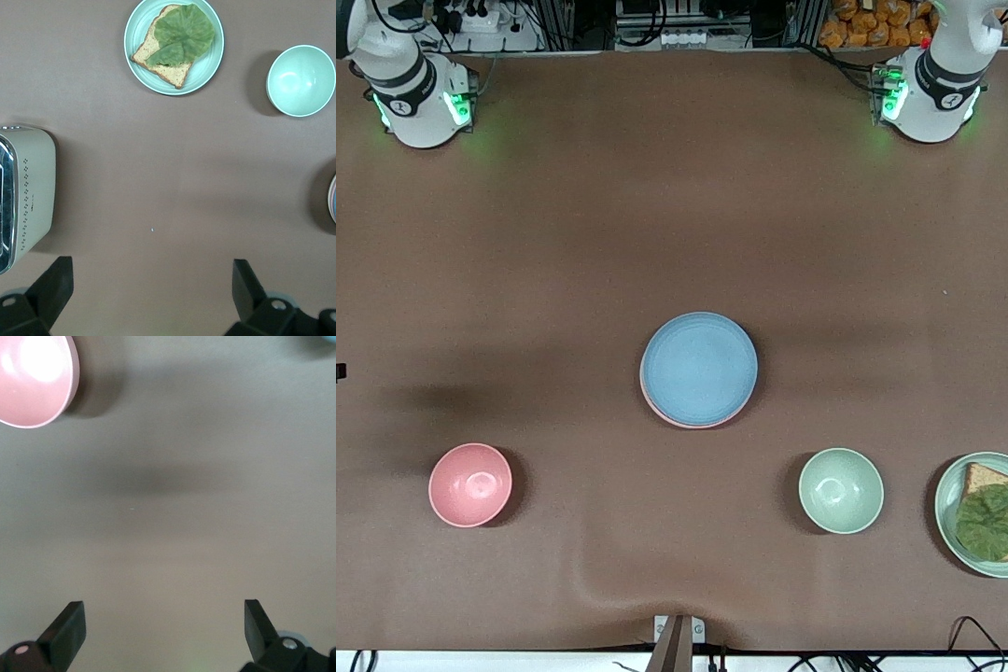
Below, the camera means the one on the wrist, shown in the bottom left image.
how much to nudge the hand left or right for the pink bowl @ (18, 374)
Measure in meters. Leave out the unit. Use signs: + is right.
-0.183

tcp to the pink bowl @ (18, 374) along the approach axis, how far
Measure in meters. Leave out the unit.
0.179

